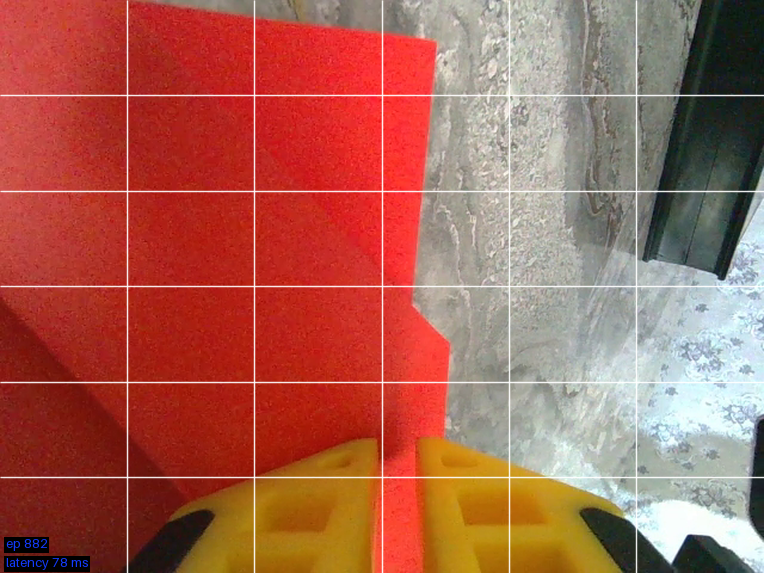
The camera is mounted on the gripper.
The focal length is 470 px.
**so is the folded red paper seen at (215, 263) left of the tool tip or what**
Yes

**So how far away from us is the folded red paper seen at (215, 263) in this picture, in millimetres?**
60 millimeters

